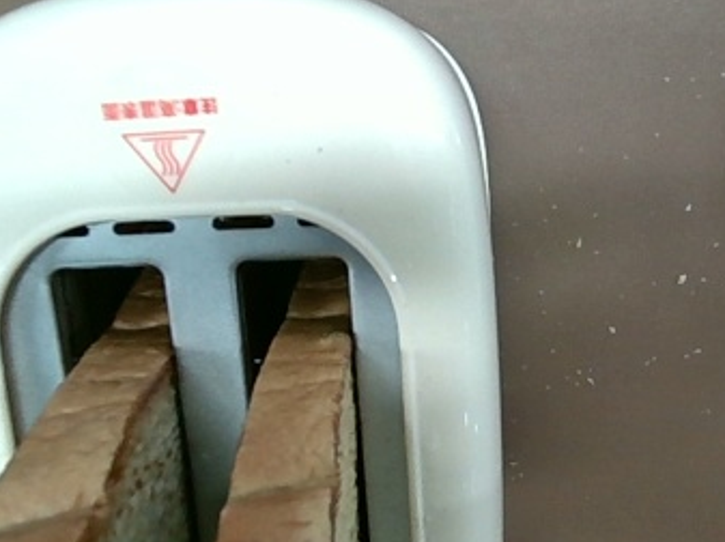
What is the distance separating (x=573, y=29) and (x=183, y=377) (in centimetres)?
21.2

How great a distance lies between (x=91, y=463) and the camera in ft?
0.52

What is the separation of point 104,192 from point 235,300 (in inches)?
1.42

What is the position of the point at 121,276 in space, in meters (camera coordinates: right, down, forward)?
(-0.061, 0.001, 0.225)

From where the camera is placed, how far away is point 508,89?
330 mm

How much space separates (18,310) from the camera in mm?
199

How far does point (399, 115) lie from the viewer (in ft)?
0.59

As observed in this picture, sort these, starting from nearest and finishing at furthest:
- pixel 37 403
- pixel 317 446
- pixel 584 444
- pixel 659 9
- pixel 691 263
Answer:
pixel 317 446 < pixel 37 403 < pixel 659 9 < pixel 691 263 < pixel 584 444

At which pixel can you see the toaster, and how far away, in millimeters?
[196, 209], 187 millimeters

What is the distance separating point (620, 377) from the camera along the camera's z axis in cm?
35.1

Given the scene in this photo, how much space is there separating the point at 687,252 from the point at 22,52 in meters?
0.26

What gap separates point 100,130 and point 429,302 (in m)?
0.08

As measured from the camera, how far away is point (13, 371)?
0.20m

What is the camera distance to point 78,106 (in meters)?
0.18

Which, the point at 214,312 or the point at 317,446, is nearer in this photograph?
the point at 317,446

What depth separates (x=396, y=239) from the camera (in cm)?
18.5

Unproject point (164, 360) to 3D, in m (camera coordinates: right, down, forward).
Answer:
(-0.043, 0.020, 0.195)

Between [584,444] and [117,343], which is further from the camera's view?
[584,444]
